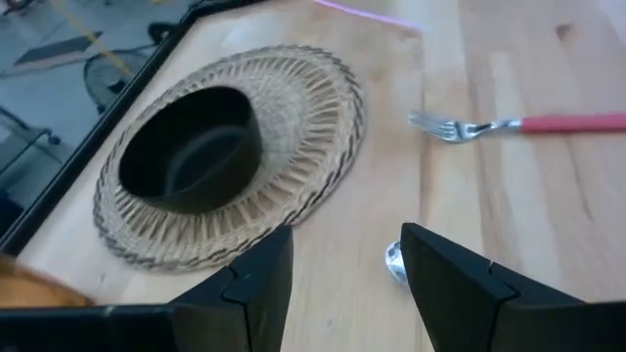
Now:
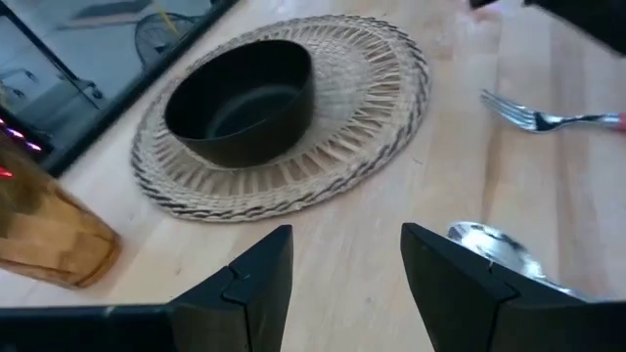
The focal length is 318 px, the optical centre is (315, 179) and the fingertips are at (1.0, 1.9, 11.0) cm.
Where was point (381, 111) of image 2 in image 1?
[324, 139]
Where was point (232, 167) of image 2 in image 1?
[193, 213]
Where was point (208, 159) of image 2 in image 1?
[170, 209]
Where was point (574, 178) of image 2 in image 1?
[492, 180]
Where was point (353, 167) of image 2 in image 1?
[304, 198]
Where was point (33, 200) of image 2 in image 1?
out of view
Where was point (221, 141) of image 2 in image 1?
[180, 193]
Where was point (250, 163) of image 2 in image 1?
[210, 208]
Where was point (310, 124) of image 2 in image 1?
[261, 161]
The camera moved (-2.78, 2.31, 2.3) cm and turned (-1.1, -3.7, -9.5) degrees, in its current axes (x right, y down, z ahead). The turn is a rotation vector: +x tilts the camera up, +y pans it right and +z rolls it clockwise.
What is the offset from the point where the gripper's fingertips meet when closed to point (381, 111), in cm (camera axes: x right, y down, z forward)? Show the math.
Match in image 1: (324, 139)
Lens distortion: small
With the camera's turn undone = (324, 139) rotated by (1.1, 3.7, 9.5) degrees = (352, 136)
Disparity in x = 352 - 381 = -29 px
Pixels from centre = 352 - 315 = 37 px
Depth = (focal length × move right - pixels from centre × move ahead) / disparity = (318 × (-2.78) - 37 × 2.3) / (-29) = (-884.04 - 85.1) / (-29) = -969.14 / (-29) = 33.4 cm
Right of the camera = (x - centre x) × depth / focal length = (381 - 315) × 33.4 / 318 = 6.9 cm
Down from the camera = (y - centre y) × depth / focal length = (111 - 179) × 33.4 / 318 = -7.1 cm
Offset = (right, down, depth) - fingertips = (6.9, -7.1, 33.4) - (1.0, 1.9, 11.0) = (5.9, -9.0, 22.4) cm
Would the fingertips close on that exact spot? no
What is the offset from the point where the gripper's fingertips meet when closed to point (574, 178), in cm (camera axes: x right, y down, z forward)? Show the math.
Match in image 1: (492, 180)
Lens distortion: small
With the camera's turn undone = (492, 180) rotated by (1.1, 3.7, 9.5) degrees = (517, 206)
Disparity in x = 517 - 574 = -57 px
Pixels from centre = 517 - 315 = 202 px
Depth = (focal length × move right - pixels from centre × move ahead) / disparity = (318 × (-2.78) - 202 × 2.3) / (-57) = (-884.04 - 464.6) / (-57) = -1348.64 / (-57) = 23.7 cm
Right of the camera ≈ 19.6 cm
Down from the camera ≈ -0.1 cm
Offset = (right, down, depth) - fingertips = (19.6, -0.1, 23.7) - (1.0, 1.9, 11.0) = (18.6, -2.0, 12.7) cm
Would the fingertips close on that exact spot? no
